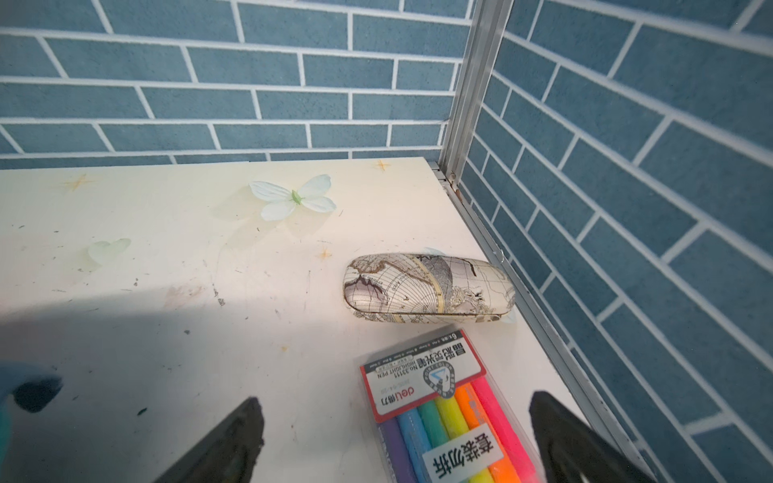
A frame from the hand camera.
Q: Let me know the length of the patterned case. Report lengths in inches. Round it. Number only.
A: 6
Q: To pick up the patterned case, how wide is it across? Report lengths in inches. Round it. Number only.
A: 2
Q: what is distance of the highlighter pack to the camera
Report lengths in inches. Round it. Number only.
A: 7
